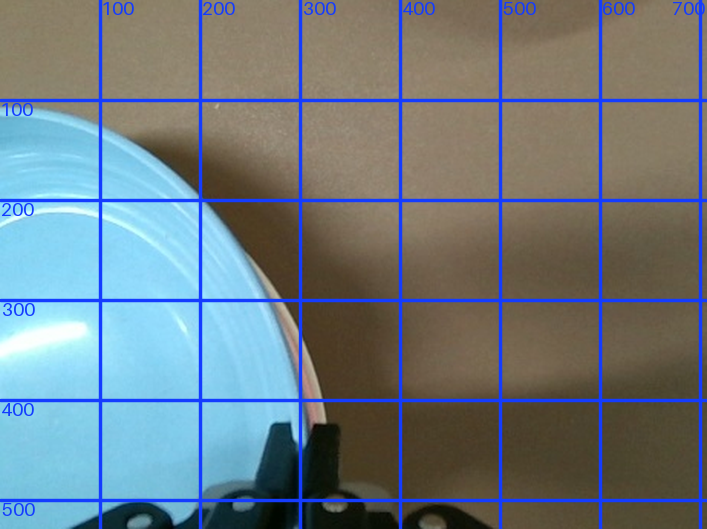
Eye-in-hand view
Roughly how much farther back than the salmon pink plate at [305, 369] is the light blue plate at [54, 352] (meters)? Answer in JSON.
{"estimate_m": 0.029}

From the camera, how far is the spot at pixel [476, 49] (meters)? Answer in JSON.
{"estimate_m": 0.198}

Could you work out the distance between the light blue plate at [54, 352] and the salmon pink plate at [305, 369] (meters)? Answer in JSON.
{"estimate_m": 0.095}

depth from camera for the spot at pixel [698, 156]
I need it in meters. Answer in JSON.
{"estimate_m": 0.191}

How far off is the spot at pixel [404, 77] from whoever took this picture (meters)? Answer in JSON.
{"estimate_m": 0.203}

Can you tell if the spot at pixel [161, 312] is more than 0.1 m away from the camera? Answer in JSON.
{"estimate": true}

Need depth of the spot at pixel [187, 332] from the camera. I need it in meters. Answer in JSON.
{"estimate_m": 0.193}

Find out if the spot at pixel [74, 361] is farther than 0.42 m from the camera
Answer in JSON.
{"estimate": false}

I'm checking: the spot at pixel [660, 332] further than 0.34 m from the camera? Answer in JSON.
{"estimate": false}

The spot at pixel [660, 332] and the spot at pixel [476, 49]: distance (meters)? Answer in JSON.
{"estimate_m": 0.113}

